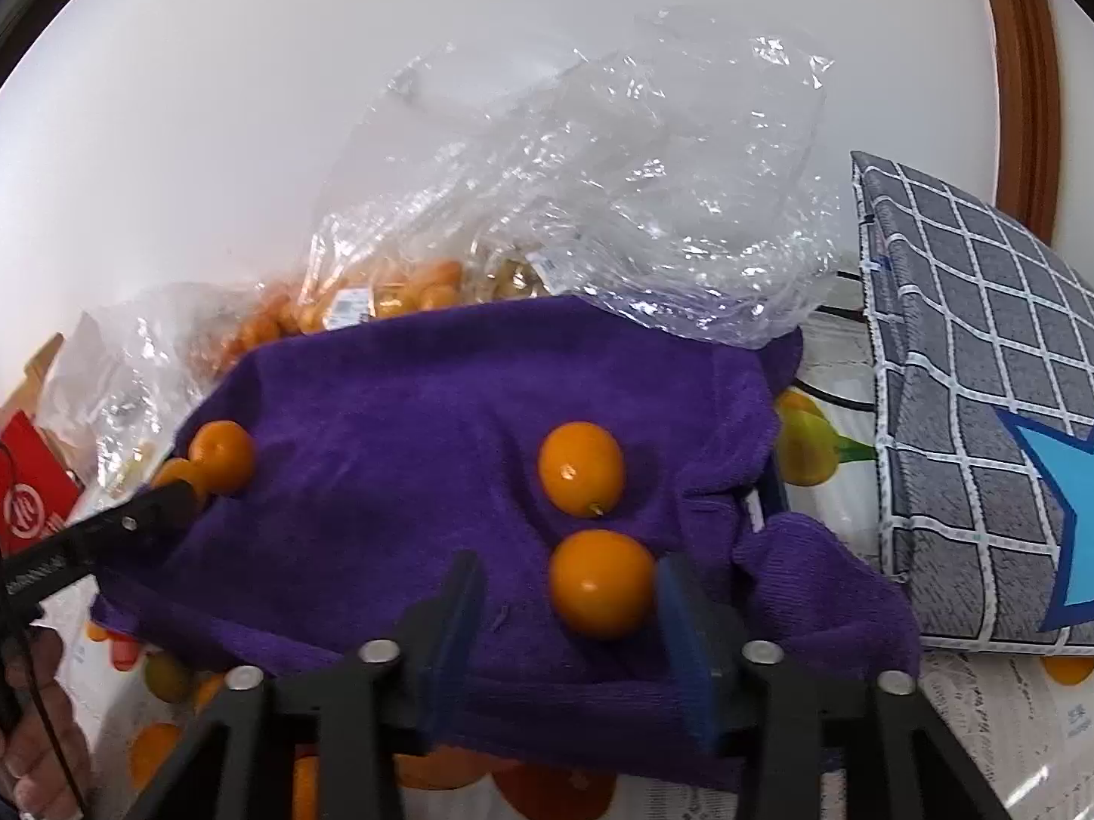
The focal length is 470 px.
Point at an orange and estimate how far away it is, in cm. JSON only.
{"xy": [601, 576], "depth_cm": 12.3}
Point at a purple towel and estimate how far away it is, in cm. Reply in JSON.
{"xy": [395, 436], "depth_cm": 23.2}
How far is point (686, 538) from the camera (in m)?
0.156
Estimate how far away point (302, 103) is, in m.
0.304
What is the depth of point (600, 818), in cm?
9.9
